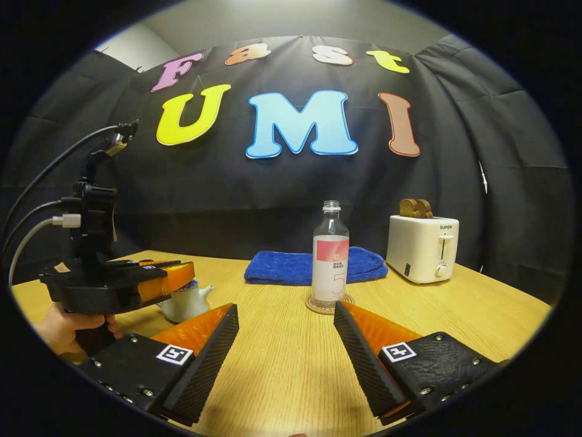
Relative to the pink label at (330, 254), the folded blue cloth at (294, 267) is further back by 0.16 meters.
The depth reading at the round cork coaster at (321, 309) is 0.28 meters.
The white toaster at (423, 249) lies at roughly 0.32 meters from the camera.
